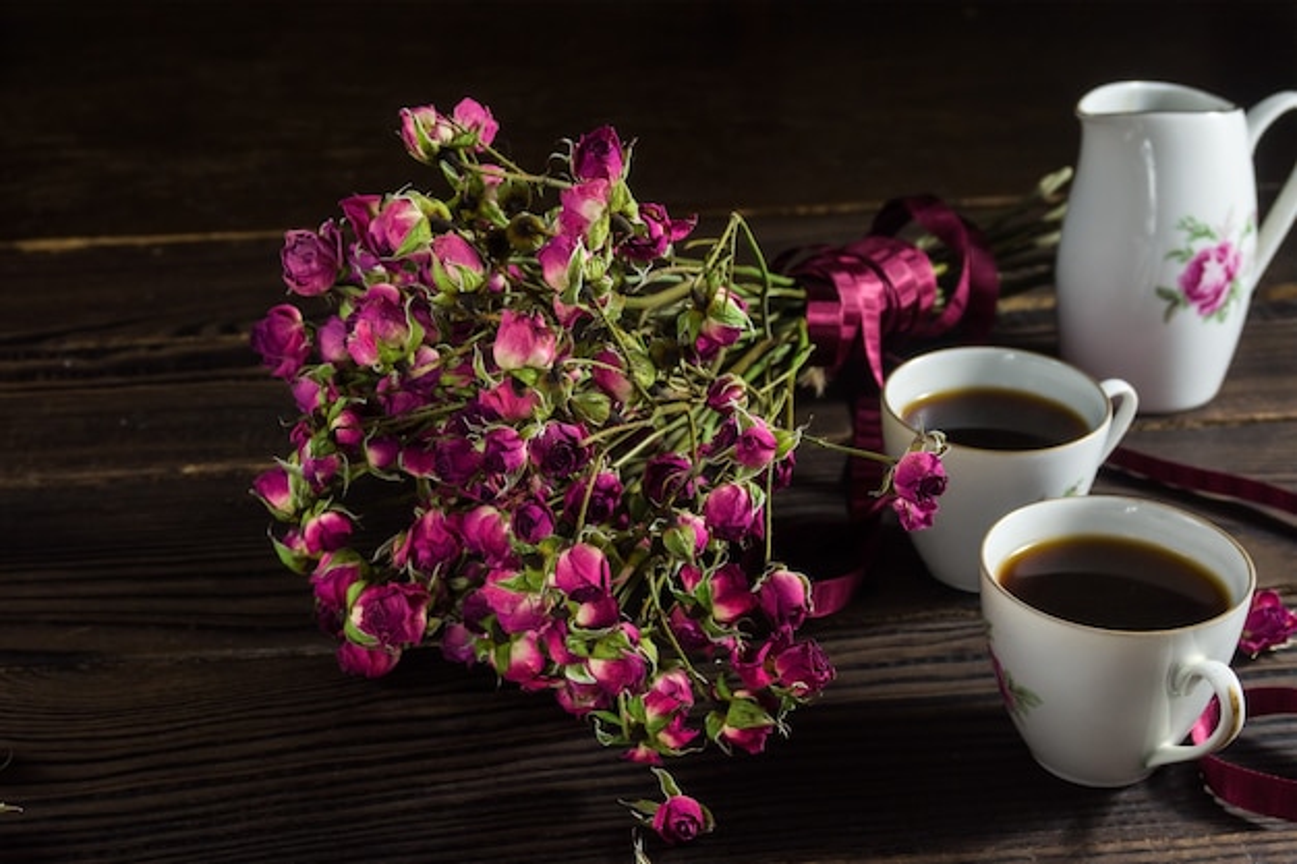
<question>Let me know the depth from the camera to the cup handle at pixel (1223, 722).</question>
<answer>702 millimetres.</answer>
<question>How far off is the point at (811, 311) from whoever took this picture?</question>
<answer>895 millimetres.</answer>
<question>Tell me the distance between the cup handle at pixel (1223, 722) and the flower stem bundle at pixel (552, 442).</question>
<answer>209 millimetres.</answer>
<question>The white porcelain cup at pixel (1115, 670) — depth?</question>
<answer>703 millimetres.</answer>
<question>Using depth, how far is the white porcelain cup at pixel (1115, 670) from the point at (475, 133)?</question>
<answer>243 millimetres.</answer>
